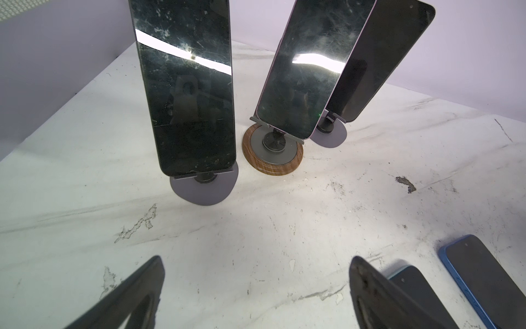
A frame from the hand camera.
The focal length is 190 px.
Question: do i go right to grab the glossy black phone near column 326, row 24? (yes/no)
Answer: Yes

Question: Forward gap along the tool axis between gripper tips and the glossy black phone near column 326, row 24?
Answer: I'd say 0.158 metres.

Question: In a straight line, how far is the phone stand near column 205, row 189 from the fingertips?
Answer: Around 0.154 metres to the phone stand near column 205, row 189.

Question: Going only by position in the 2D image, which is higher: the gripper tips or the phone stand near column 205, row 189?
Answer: In the 2D image, the phone stand near column 205, row 189 appears higher than the gripper tips.

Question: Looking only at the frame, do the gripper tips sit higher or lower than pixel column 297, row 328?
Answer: The gripper tips are higher in the frame.

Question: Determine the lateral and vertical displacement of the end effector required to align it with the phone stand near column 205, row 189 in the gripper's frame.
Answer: You'd move 0.064 metres to the left and 0.045 metres down.

